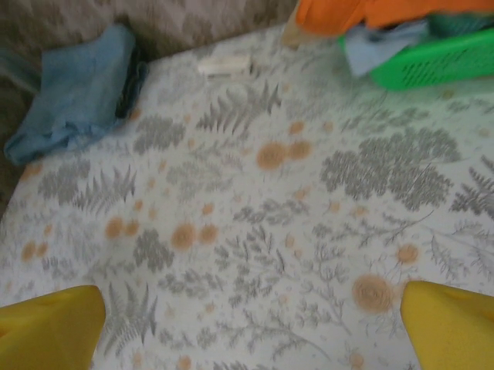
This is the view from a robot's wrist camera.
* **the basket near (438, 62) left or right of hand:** Right.
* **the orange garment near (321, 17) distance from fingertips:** 29.9 cm.
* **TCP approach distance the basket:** 27.5 cm.
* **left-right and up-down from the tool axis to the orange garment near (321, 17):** Right by 7.3 cm, then up by 9.7 cm.
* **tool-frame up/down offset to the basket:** Up by 5.6 cm.
